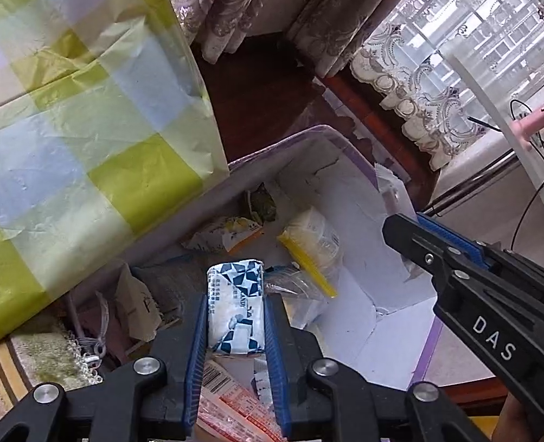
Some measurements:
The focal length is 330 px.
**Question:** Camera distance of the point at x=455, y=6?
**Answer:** The estimated depth of the point at x=455, y=6 from the camera is 115.4 centimeters.

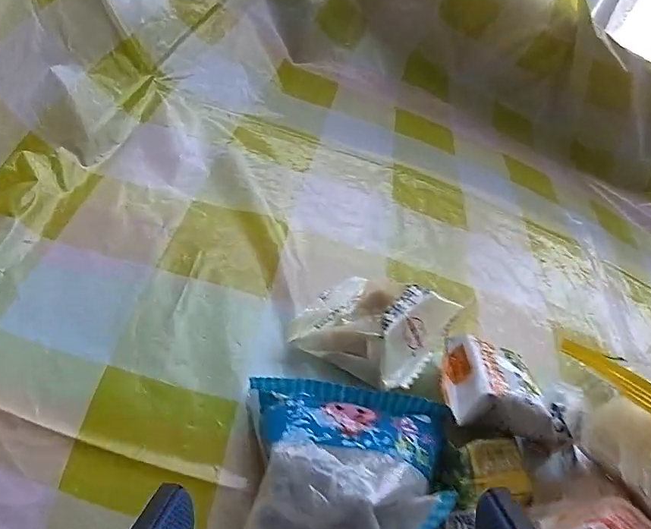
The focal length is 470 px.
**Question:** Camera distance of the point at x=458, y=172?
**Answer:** The estimated depth of the point at x=458, y=172 from the camera is 36.9 centimeters.

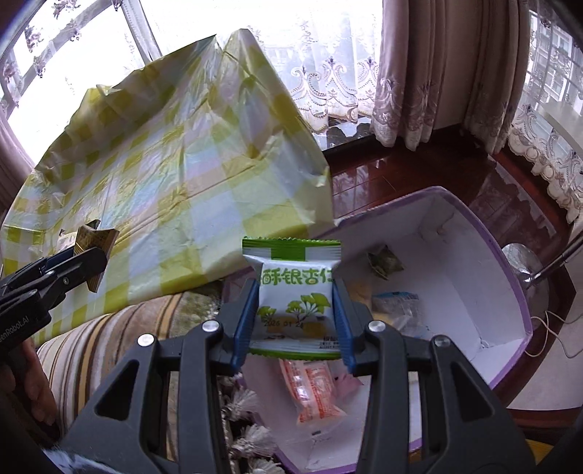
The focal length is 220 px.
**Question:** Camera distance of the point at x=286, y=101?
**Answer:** The estimated depth of the point at x=286, y=101 from the camera is 24.8 centimeters.

